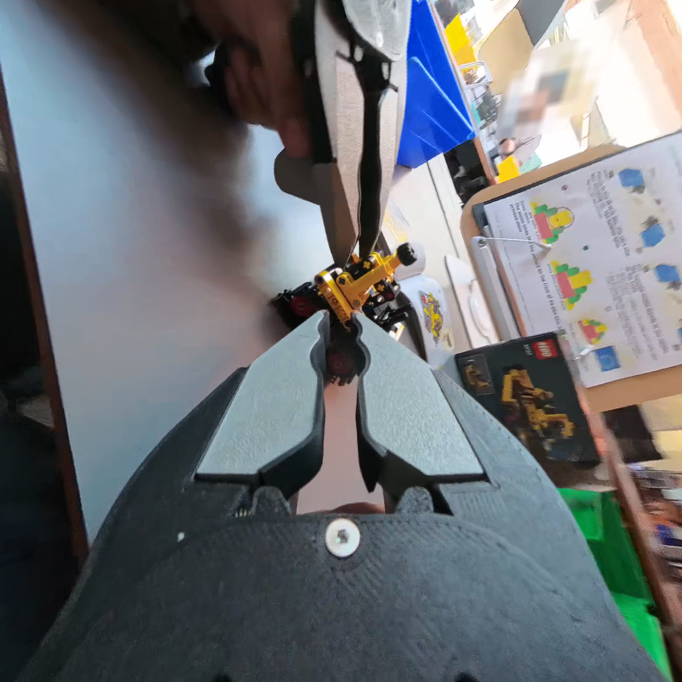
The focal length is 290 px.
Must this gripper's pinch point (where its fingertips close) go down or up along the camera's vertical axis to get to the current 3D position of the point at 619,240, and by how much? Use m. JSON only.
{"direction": "up", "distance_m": 0.119}

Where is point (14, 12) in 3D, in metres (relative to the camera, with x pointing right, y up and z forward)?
(-0.141, 0.142, 0.124)

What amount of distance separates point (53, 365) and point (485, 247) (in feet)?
1.44

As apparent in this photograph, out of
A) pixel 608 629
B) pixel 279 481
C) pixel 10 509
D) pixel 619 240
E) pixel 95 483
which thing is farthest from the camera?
pixel 619 240

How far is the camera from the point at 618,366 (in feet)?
1.24

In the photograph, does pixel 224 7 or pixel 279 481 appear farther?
pixel 224 7

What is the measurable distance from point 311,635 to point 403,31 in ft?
0.81

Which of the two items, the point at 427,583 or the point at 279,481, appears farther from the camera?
the point at 279,481

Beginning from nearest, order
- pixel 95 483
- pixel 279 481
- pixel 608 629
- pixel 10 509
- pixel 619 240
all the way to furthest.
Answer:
pixel 608 629, pixel 279 481, pixel 95 483, pixel 10 509, pixel 619 240

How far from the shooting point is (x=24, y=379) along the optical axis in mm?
312

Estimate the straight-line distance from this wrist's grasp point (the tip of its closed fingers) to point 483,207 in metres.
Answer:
0.37

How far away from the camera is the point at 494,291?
1.274ft

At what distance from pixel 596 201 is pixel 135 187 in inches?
20.26

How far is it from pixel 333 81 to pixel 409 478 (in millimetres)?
165

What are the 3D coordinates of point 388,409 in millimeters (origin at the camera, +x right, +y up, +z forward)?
(13, -19, 80)

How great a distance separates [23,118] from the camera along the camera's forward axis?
117mm

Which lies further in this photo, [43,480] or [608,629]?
[43,480]

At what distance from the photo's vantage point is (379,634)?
1.56 inches

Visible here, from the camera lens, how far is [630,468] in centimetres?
320.3

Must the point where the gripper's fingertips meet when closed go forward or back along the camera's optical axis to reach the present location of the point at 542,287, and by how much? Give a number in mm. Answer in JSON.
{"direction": "forward", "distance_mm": 243}

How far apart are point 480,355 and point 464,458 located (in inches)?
13.55

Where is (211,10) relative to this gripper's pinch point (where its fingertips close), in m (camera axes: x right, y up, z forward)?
(-0.070, 0.167, 0.004)

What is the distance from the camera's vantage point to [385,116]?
6.74 inches

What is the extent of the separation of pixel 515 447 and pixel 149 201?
18.7cm

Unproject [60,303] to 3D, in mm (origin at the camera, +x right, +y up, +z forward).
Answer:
(-108, 14, 110)

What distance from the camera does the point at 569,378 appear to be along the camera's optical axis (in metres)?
0.31

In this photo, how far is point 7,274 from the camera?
0.699 ft
